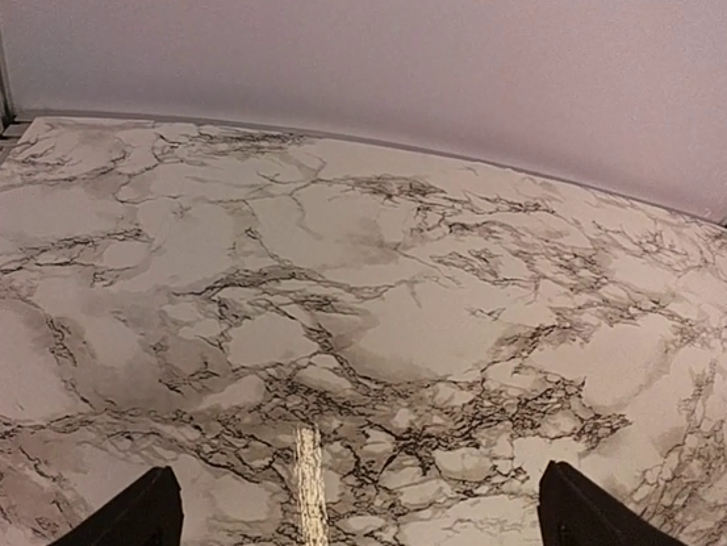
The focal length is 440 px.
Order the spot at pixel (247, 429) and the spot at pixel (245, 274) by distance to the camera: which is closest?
spot at pixel (247, 429)
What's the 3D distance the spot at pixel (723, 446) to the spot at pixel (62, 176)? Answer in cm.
66.3
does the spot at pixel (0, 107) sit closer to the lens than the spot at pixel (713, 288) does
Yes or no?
yes
